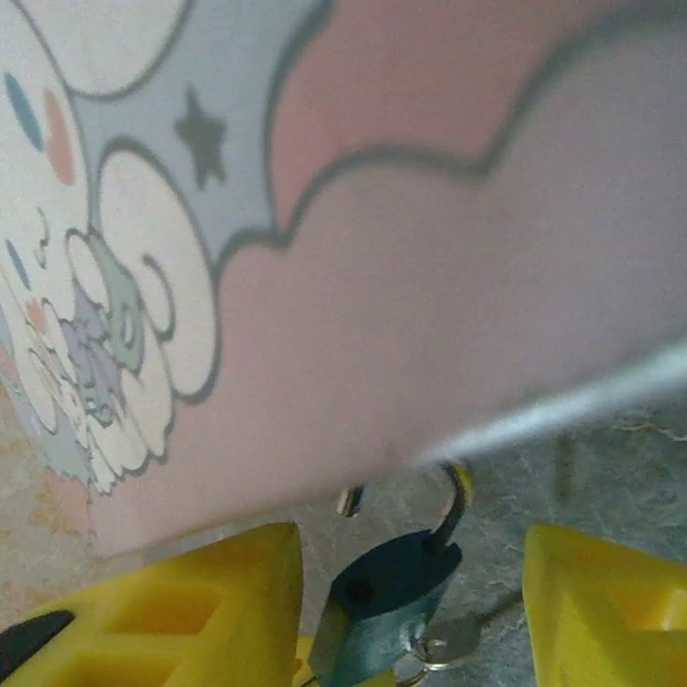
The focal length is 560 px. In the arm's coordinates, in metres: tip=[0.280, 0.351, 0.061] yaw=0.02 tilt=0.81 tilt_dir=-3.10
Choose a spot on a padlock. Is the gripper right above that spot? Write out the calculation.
Padlock: pixel (385, 597)
Going straight down, the gripper lands at: (555, 444)
Error right in the image ≈ -0.002 m
Error up in the image ≈ -0.011 m
Image right, in the arm's axes = (cos(yaw), sin(yaw)) = (cos(0.02), sin(0.02)) = (1.000, 0.020)
Image up, in the arm's axes = (-sin(yaw), cos(yaw)) = (-0.020, 1.000)
Move = error right · image right + error up · image up = -0.002 · (1.000, 0.020) + (-0.011) · (-0.020, 1.000) = (-0.002, -0.011) m
New position = tip + move = (0.280, 0.351) + (-0.002, -0.011) = (0.278, 0.340) m
Length of the move = √((-0.002)² + (-0.011)²) = 0.011 m
Lined up (within 0.02 m)? 0.011 < 0.02, so yes
